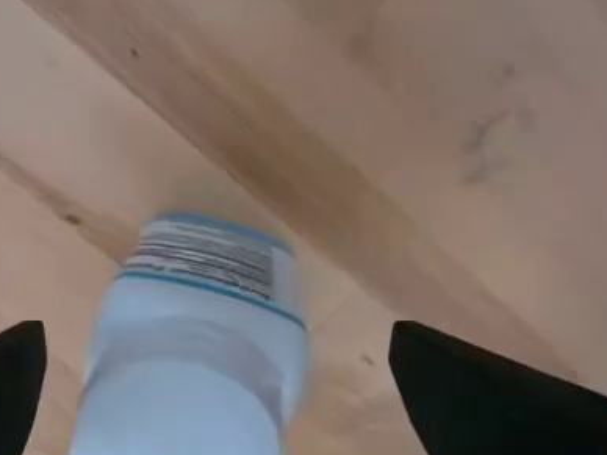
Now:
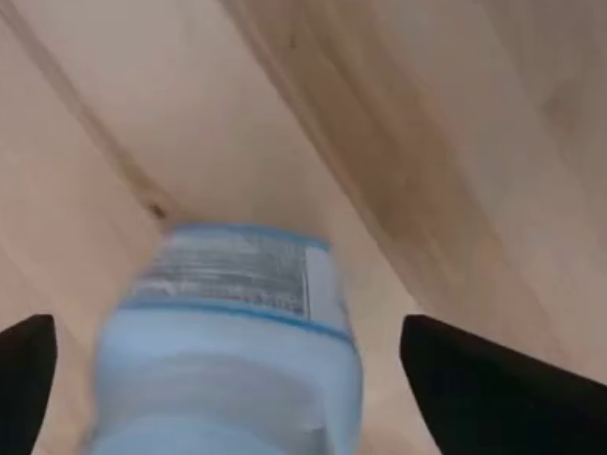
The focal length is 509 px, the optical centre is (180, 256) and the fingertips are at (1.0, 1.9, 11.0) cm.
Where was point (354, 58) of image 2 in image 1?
[185, 51]
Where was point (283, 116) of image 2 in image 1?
[153, 119]
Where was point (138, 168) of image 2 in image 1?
[49, 186]
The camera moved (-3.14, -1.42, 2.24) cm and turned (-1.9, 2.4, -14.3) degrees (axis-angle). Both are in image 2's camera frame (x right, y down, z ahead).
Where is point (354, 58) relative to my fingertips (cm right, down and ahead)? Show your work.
Same point in image 1: (185, 51)
Lens distortion: small
With the camera's turn undone = (185, 51) rotated by (1.9, -2.4, 14.3) degrees = (217, 37)
Disparity in x = 217 − 354 = -137 px
Pixels from centre = 217 − 180 = 37 px
Depth = (focal length × move right − pixels from centre × move ahead) / disparity = (509 × (-3.14) − 37 × 2.24) / (-137) = (-1598.26 − 82.88) / (-137) = -1681.14 / (-137) = 12.3 cm
Right of the camera = (x − centre x) × depth / focal length = (354 − 180) × 12.3 / 509 = 4.2 cm
Down from the camera = (y − centre y) × depth / focal length = (58 − 256) × 12.3 / 509 = -4.8 cm
Offset = (right, down, depth) − fingertips = (4.2, -4.8, 12.3) − (1.0, 1.9, 11.0) = (3.2, -6.7, 1.3) cm
Between the fingers? no
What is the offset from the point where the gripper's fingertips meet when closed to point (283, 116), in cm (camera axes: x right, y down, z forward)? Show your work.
Same point in image 1: (153, 119)
Lens distortion: small
With the camera's turn undone = (153, 119) rotated by (1.9, -2.4, 14.3) degrees = (169, 96)
Disparity in x = 169 − 283 = -114 px
Pixels from centre = 169 − 180 = -11 px
Depth = (focal length × move right − pixels from centre × move ahead) / disparity = (509 × (-3.14) − (-11) × 2.24) / (-114) = (-1598.26 − (-24.64)) / (-114) = -1573.62 / (-114) = 13.8 cm
Right of the camera = (x − centre x) × depth / focal length = (283 − 180) × 13.8 / 509 = 2.8 cm
Down from the camera = (y − centre y) × depth / focal length = (116 − 256) × 13.8 / 509 = -3.8 cm
Offset = (right, down, depth) − fingertips = (2.8, -3.8, 13.8) − (1.0, 1.9, 11.0) = (1.8, -5.7, 2.8) cm
Between the fingers? no
